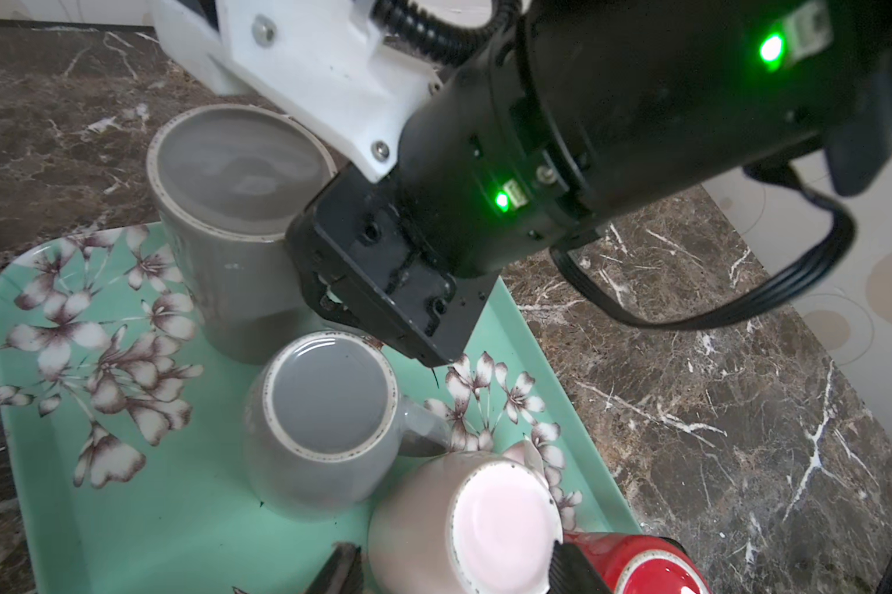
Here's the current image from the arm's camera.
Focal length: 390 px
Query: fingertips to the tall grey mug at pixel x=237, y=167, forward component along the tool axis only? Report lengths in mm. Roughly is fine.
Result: about 123mm
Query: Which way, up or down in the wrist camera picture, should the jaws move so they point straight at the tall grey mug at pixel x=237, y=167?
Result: up
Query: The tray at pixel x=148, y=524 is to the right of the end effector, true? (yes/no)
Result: no
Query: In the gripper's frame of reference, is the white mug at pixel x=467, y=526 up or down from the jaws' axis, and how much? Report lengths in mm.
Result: 41mm down
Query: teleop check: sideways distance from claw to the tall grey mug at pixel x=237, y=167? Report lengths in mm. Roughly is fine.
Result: 96mm left
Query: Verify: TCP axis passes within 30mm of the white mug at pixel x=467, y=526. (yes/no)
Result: no
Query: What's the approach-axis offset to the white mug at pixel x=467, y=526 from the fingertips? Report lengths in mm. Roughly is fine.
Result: about 44mm
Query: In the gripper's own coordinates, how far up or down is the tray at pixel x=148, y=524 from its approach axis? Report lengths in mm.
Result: 80mm down
